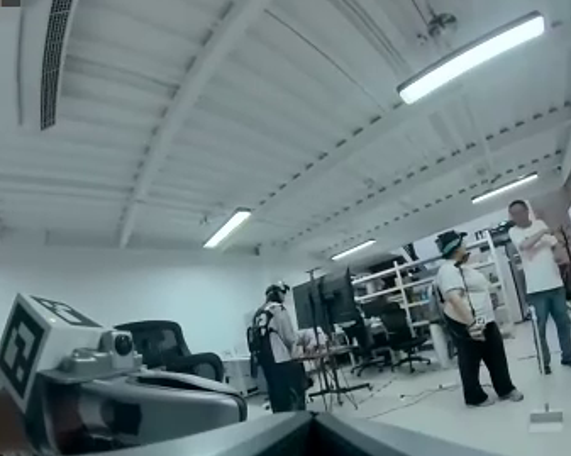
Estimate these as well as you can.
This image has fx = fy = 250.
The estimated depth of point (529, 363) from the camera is 174 centimetres.
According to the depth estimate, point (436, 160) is 321 centimetres from the camera.
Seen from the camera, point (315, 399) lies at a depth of 277 centimetres.
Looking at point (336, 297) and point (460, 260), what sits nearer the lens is point (460, 260).
